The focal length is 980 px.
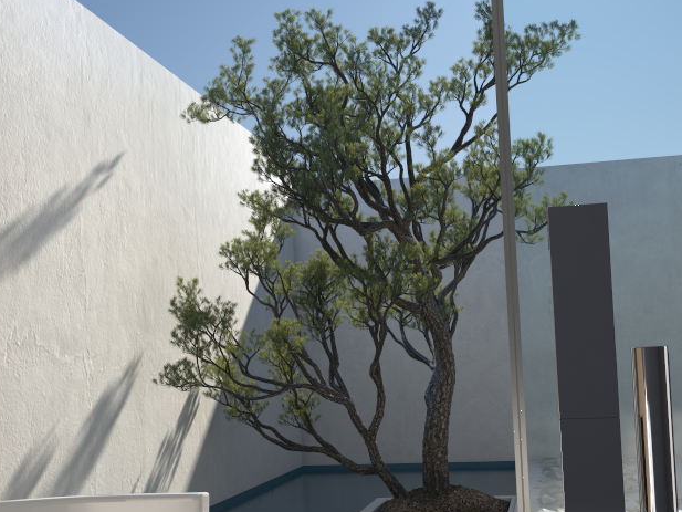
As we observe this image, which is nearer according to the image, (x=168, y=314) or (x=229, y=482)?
(x=168, y=314)

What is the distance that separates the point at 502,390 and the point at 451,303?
277cm

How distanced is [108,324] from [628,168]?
3.17 meters

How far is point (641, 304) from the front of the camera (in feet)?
11.0

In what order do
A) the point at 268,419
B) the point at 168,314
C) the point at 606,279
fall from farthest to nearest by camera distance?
the point at 268,419 → the point at 168,314 → the point at 606,279

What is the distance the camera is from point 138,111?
6137 millimetres

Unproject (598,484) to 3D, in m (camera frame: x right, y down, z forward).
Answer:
(0.23, 0.21, 0.87)

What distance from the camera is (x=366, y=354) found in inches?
373

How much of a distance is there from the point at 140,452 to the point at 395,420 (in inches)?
156

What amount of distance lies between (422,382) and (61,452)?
16.4 feet

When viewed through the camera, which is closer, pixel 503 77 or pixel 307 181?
pixel 503 77

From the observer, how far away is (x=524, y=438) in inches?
133

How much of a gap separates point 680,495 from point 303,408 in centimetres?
369

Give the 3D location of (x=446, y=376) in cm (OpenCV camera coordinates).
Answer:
(69, 79, 636)

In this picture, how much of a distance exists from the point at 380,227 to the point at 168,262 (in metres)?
1.46

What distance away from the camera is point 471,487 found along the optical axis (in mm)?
7685

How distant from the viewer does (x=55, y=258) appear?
4.95 metres

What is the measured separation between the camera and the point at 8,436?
4.38 m

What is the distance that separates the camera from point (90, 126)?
5.45 m

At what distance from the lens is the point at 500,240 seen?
931cm

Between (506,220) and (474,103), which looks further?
(474,103)

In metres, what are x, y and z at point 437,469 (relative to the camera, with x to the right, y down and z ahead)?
(0.62, 1.38, 6.25)

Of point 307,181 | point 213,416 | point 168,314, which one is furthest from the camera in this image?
point 213,416
